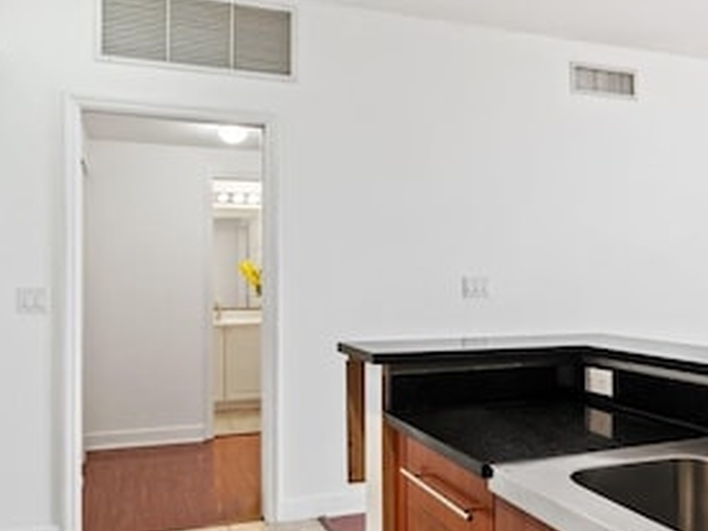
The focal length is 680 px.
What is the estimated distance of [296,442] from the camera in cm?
355

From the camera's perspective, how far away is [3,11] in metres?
3.23

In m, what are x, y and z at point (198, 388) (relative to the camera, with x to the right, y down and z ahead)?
(-1.20, 0.98, 5.33)

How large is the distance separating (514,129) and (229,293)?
12.4 feet

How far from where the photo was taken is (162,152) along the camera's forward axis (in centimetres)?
529

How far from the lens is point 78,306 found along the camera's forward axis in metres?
3.26

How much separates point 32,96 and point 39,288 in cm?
89

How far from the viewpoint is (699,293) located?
461cm

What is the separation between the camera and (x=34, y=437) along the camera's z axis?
10.4ft

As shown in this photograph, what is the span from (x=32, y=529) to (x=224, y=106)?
7.24 ft

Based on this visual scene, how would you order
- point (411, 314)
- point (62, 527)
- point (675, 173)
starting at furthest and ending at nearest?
point (675, 173), point (411, 314), point (62, 527)

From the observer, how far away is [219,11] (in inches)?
140

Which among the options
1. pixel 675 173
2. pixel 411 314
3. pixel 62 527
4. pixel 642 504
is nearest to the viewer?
pixel 642 504

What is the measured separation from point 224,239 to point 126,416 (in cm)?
233

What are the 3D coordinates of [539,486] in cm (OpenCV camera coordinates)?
(33, 39, 118)

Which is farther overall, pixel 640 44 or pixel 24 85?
pixel 640 44

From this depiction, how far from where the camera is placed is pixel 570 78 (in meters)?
4.29

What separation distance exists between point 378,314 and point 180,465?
1.91 metres

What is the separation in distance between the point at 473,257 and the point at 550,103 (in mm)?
1112

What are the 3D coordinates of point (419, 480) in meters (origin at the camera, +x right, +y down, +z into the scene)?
(0.16, 0.53, 1.63)

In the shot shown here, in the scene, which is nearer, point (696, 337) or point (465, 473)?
point (465, 473)

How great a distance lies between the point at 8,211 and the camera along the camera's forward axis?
3.18m

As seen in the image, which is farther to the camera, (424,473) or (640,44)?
(640,44)
